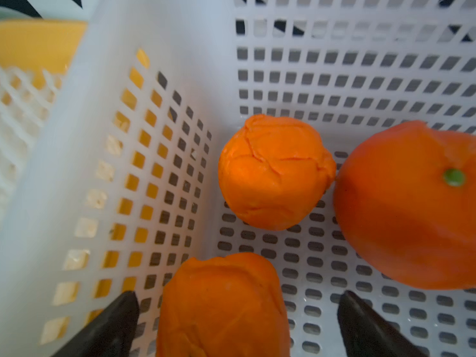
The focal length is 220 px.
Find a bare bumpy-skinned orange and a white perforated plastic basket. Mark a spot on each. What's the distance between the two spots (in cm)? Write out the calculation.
Bare bumpy-skinned orange: at (277, 165), depth ≈ 10.5 cm
White perforated plastic basket: at (356, 58), depth ≈ 12.4 cm
Offset across the image ≈ 7.6 cm
Depth offset = 12.4 - 10.5 = 1.9 cm
Straight-line distance = √(offset across the image² + depth offset²) = √(7.6² + 1.9²) = 7.8 cm
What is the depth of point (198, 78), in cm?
13.8
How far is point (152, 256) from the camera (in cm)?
12.0
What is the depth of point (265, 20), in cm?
11.6
